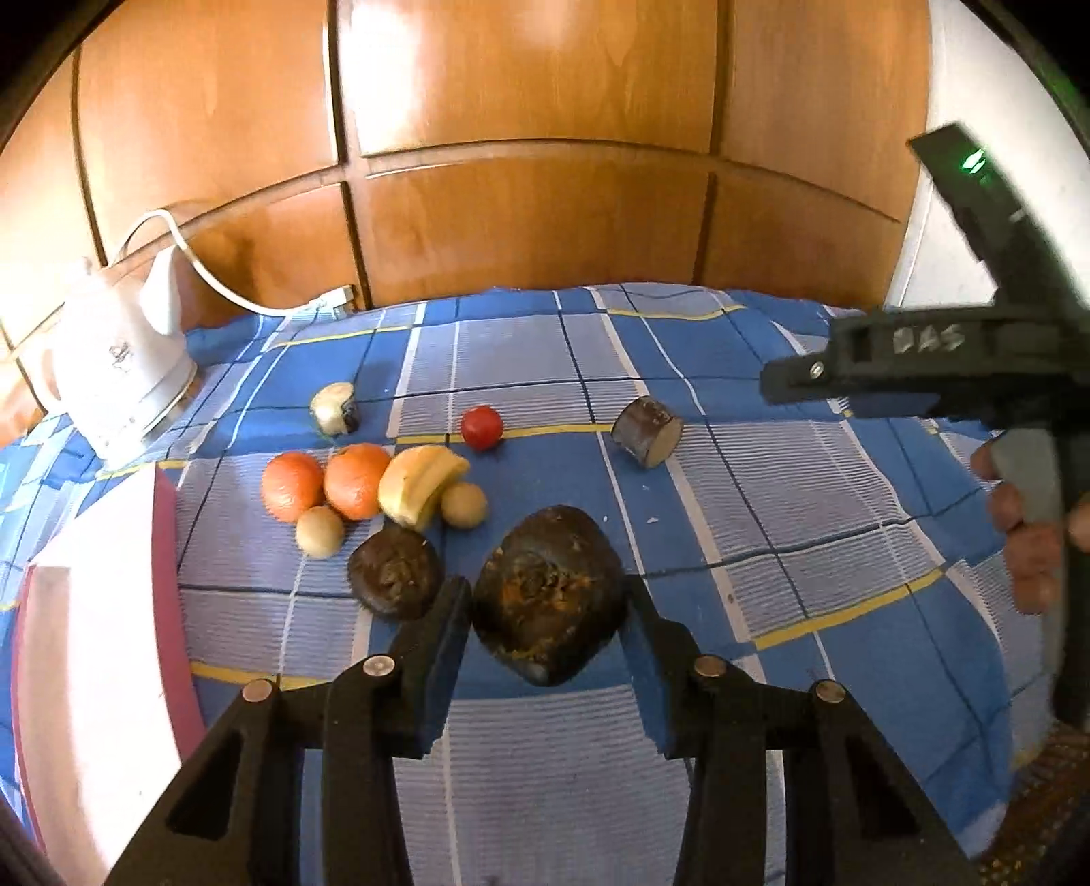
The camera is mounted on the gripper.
> How broad is the small red tomato (cm)?
2.5
> what is distance of the blue checked cloth to the camera
Answer in cm.
20.1
> how far between the small red tomato at (x=482, y=426) and the blue checked cloth at (x=815, y=542)
Answer in cm.
20.6
